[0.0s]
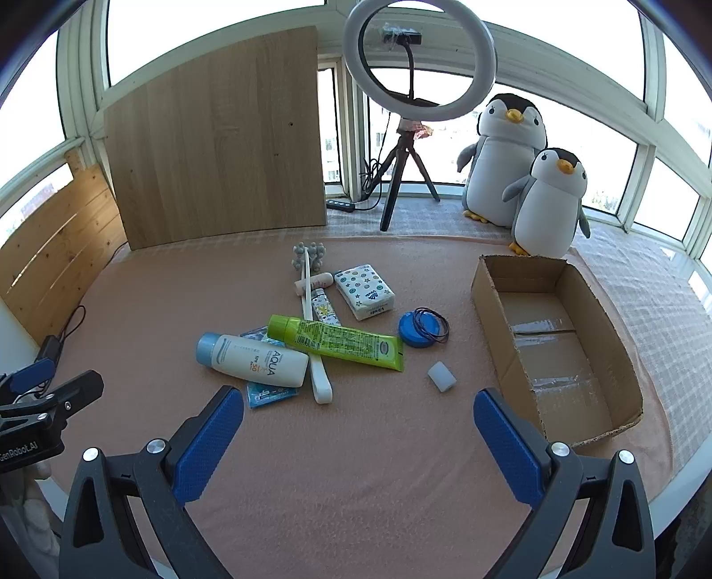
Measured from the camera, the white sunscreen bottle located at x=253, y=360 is 27.7 centimetres away.
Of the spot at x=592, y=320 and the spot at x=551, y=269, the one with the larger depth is the spot at x=551, y=269.
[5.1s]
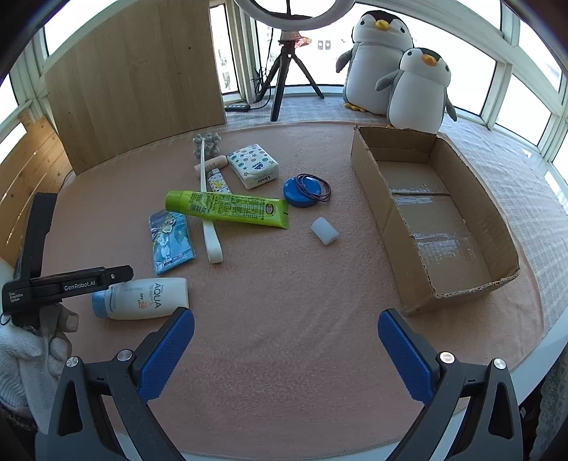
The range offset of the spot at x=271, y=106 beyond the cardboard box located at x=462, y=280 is 26.6 centimetres.
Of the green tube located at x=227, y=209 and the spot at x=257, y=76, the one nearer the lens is the green tube located at x=227, y=209.
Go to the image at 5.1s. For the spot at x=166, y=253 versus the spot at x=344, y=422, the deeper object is the spot at x=166, y=253.
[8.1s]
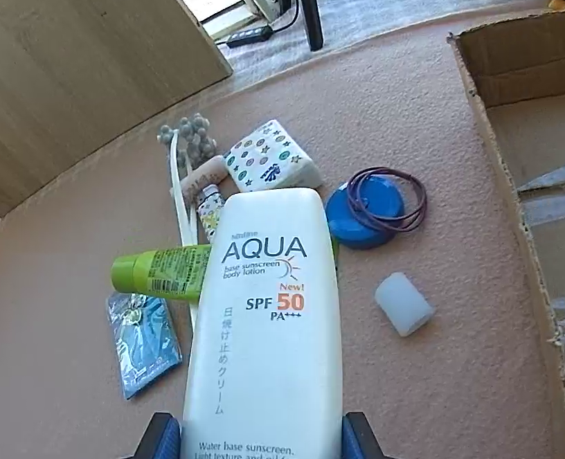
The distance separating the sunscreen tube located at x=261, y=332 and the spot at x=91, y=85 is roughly 50.9 centimetres.
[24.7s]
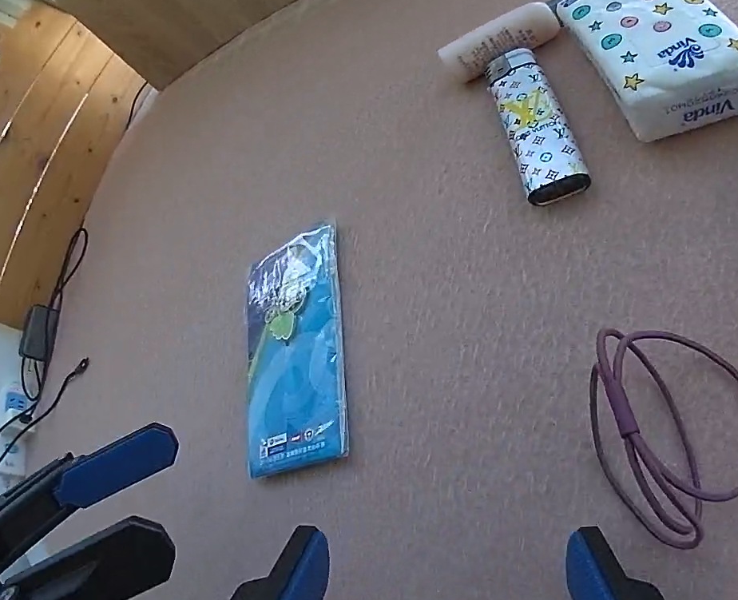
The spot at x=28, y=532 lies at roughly 15.1 centimetres from the camera.
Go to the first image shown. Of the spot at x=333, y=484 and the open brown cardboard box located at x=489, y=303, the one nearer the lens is the spot at x=333, y=484.
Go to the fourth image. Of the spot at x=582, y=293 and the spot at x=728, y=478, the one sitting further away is the spot at x=582, y=293.
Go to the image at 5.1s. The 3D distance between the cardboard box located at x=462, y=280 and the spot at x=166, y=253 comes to 37.5 centimetres.
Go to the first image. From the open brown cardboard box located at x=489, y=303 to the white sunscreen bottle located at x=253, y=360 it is 27.7 centimetres.
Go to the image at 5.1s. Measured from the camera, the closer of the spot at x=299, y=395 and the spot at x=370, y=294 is the spot at x=299, y=395.
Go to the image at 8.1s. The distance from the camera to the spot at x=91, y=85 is 50.5 centimetres.
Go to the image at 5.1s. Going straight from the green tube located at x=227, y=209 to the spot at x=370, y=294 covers 18.9 centimetres.
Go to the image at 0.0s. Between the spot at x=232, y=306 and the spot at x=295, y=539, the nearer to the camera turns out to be the spot at x=295, y=539.
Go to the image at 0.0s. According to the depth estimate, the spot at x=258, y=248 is 48.3 centimetres from the camera.
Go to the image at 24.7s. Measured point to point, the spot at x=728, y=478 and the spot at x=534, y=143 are 12.6 centimetres apart.
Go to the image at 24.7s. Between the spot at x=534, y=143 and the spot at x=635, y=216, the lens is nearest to the spot at x=635, y=216.
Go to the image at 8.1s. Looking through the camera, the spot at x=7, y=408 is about 36.6 centimetres away.
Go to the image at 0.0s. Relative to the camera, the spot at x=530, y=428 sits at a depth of 7.1 centimetres.
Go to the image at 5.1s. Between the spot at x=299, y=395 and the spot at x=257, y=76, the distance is 60.9 centimetres.
